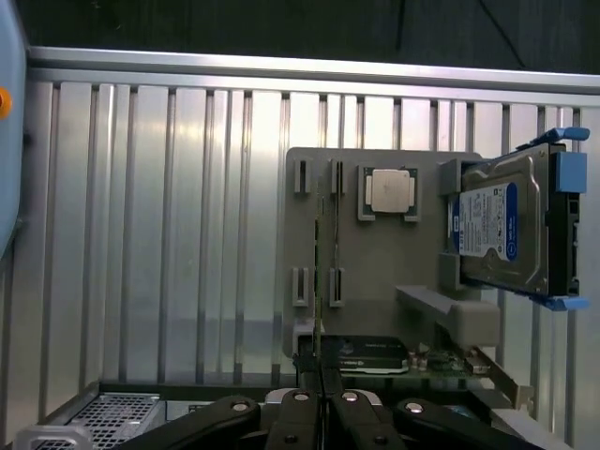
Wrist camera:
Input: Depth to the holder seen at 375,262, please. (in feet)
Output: 1.3
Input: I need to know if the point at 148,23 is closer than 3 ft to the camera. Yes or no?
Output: no
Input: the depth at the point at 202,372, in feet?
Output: 1.2
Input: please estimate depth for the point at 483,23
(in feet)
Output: 4.3
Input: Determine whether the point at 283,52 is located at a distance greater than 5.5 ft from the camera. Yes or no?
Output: no
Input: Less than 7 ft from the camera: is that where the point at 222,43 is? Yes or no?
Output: yes
